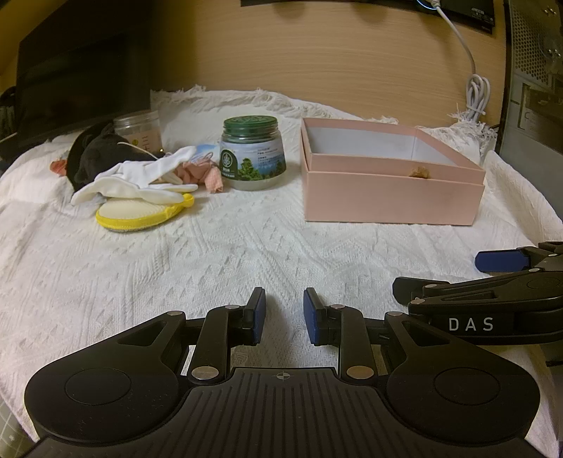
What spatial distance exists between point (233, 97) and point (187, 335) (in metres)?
0.48

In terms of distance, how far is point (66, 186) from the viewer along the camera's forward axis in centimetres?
30.7

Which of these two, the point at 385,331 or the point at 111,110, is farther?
the point at 111,110

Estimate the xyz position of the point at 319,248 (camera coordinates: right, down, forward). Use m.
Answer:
(0.033, 0.010, 0.231)

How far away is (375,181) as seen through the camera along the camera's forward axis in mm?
240

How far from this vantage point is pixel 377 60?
1.265 ft

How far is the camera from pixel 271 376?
0.200 ft

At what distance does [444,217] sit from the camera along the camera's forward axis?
260 mm

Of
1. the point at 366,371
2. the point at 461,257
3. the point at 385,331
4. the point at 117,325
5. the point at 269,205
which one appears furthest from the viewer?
the point at 269,205

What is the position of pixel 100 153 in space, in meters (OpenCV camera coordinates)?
(-0.249, -0.114, 0.286)

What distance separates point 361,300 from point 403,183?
13.3 cm

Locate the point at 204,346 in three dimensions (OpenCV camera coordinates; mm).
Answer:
(-24, 34, 73)

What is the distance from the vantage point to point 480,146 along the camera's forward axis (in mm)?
367

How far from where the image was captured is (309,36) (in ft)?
1.29

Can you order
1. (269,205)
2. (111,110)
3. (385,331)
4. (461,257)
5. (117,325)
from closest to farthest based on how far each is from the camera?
(385,331) → (117,325) → (461,257) → (269,205) → (111,110)

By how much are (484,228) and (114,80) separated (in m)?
0.68

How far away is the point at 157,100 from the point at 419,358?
1.918 feet

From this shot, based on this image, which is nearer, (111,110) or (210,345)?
(210,345)

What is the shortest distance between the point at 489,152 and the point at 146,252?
521 millimetres

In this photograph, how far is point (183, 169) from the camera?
0.31 m

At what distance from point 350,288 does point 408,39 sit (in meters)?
0.47

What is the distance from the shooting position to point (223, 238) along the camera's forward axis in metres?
0.24

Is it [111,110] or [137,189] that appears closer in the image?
[137,189]
